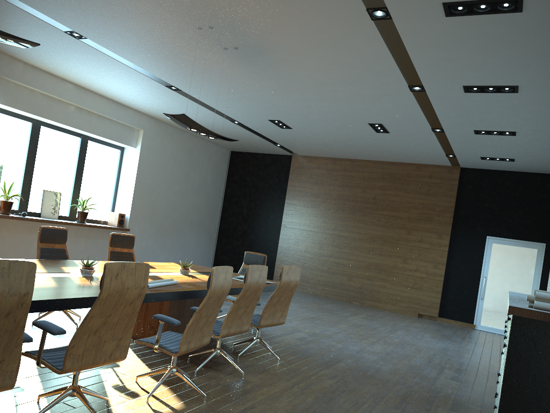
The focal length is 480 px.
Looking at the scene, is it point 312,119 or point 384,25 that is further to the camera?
point 312,119

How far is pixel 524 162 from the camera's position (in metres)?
9.83

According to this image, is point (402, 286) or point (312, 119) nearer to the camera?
point (312, 119)

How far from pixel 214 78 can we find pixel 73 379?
5413 mm

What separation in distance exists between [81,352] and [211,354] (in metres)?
1.87

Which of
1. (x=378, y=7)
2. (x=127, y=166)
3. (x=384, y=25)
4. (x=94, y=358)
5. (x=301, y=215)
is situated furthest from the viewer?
(x=301, y=215)

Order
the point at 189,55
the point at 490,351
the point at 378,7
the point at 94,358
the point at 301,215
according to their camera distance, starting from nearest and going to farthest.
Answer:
1. the point at 94,358
2. the point at 378,7
3. the point at 189,55
4. the point at 490,351
5. the point at 301,215

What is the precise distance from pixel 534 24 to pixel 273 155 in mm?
9597

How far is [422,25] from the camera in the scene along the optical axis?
4.70m

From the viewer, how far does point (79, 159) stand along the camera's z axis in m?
10.1

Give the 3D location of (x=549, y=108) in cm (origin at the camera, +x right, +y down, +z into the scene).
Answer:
(373, -163, 647)

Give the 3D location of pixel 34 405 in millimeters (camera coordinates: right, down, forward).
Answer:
(-1690, 1244, 3345)

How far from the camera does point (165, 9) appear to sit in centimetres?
525

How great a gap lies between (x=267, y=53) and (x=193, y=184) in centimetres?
723

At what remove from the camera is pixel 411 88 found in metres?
6.53

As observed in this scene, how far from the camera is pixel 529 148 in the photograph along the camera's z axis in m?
8.71

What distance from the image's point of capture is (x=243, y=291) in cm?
454

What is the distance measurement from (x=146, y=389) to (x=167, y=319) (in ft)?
2.48

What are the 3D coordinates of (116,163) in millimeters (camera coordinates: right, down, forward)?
(-3692, -1517, 11068)

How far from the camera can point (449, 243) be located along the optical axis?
37.2ft

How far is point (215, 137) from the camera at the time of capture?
596cm

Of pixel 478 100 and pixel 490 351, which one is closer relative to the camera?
pixel 478 100

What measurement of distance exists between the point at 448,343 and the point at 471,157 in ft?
13.4
